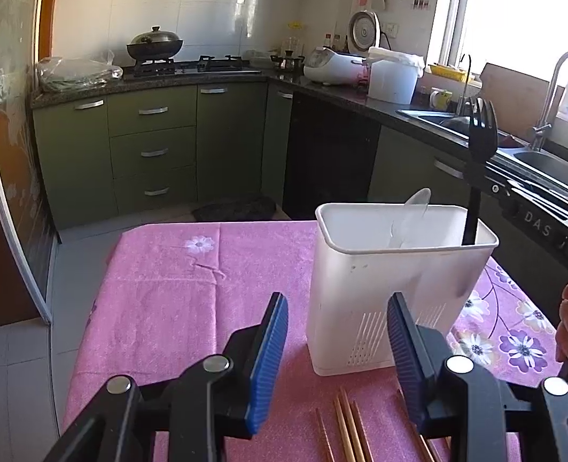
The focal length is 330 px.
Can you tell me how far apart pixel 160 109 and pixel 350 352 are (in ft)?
5.130

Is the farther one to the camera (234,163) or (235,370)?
(234,163)

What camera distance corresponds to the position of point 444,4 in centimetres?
121.8

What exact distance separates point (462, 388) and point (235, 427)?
0.190 feet

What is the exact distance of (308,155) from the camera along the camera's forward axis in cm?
149.6

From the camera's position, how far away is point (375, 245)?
0.887 feet

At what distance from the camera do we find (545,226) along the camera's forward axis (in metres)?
0.134

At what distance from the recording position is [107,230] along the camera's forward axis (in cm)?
168.2

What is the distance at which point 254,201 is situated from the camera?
2025mm

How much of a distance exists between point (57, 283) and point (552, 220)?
1739mm

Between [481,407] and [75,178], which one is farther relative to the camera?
[75,178]

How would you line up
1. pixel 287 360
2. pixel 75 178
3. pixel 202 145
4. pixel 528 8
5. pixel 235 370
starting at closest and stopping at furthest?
pixel 235 370
pixel 287 360
pixel 528 8
pixel 75 178
pixel 202 145

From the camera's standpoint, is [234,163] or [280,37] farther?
[280,37]

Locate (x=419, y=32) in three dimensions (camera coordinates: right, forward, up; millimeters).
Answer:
(656, 1351, 1020)

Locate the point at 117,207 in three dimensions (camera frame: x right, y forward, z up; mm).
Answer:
(-925, 1650, 122)

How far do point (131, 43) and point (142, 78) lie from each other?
243 mm

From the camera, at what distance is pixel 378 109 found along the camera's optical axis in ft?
3.392

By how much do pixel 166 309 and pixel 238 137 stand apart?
5.115 ft

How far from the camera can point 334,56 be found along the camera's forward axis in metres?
1.346

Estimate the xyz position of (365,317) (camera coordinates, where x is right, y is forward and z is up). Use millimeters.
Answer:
(62, 245, -68)

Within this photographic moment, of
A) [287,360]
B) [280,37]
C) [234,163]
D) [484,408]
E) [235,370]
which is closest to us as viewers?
[484,408]

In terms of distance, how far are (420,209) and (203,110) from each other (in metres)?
1.570

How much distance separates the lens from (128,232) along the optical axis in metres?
0.479
